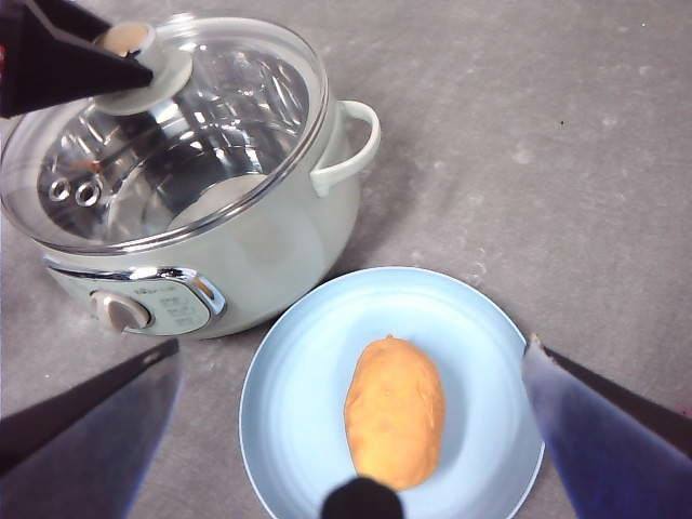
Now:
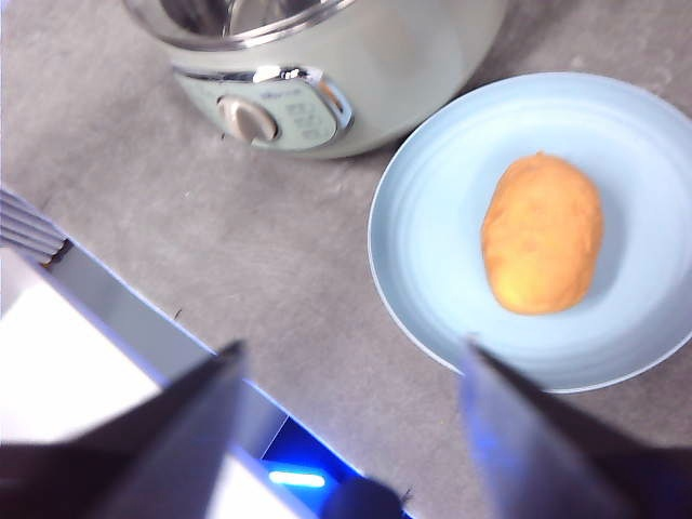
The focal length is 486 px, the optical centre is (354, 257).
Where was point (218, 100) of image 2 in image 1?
[91, 293]
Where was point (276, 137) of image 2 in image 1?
[148, 325]
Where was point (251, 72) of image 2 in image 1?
[127, 273]
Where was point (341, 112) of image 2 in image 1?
[214, 303]
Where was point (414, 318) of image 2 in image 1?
[286, 503]
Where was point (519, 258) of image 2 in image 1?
[376, 439]
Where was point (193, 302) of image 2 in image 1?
hidden
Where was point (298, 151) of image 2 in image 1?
[171, 336]
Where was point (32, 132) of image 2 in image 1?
out of view
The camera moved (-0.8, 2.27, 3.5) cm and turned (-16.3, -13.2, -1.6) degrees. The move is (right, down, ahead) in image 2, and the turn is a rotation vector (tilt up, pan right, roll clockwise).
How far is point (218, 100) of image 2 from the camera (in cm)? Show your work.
Same point in image 1: (91, 293)
Lens distortion: small
With the camera's turn undone = (91, 293) rotated by (16.3, 13.2, 1.6) degrees = (220, 150)
Disparity in y = 150 - 100 = 50 px
Pixels from centre = 150 - 257 = -107 px
Depth = (focal length * move down - pixels from centre * move ahead) / disparity = (486 * 2.27 - (-107) * 3.5) / 50 = (1103.22 - (-374.5)) / 50 = 1477.72 / 50 = 29.6 cm
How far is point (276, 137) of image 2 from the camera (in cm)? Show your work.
Same point in image 1: (148, 325)
Lens distortion: small
With the camera's turn undone = (148, 325) rotated by (16.3, 13.2, 1.6) degrees = (271, 181)
Disparity in y = 181 - 137 = 44 px
Pixels from centre = 181 - 257 = -76 px
Depth = (focal length * move down - pixels from centre * move ahead) / disparity = (486 * 2.27 - (-76) * 3.5) / 44 = (1103.22 - (-266)) / 44 = 1369.22 / 44 = 31.1 cm
